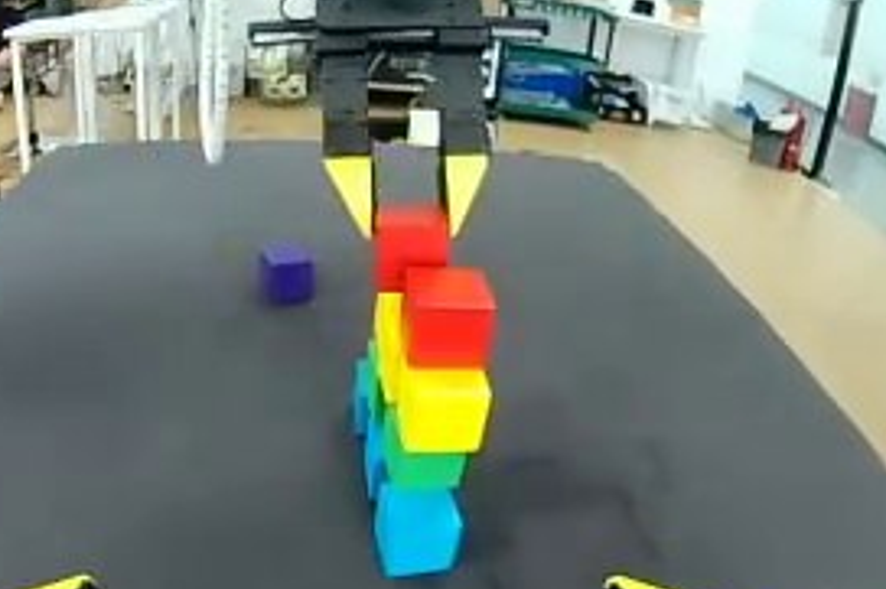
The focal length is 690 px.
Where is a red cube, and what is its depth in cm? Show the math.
Location: (454, 314)
Endpoints: (449, 268), (449, 366)
Span in pixels = 366 − 268 = 98 px
Actual span ≈ 3.8 cm
Distance = focal length × actual span / span in pixels = 690 × 3.8 / 98 = 26.8 cm
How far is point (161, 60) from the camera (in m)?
2.508
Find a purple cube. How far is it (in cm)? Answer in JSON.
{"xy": [285, 265], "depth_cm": 46.2}
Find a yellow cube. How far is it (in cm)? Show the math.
Location: (444, 405)
Endpoints: (395, 411), (486, 411)
Span in pixels = 486 − 395 = 91 px
Actual span ≈ 3.5 cm
Distance = focal length × actual span / span in pixels = 690 × 3.5 / 91 = 26.5 cm
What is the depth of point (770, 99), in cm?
418.5
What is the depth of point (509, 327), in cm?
47.1
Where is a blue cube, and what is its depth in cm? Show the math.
Location: (415, 519)
Endpoints: (376, 528), (460, 528)
Span in pixels = 460 − 376 = 84 px
Actual span ≈ 3.5 cm
Distance = focal length × actual span / span in pixels = 690 × 3.5 / 84 = 28.8 cm
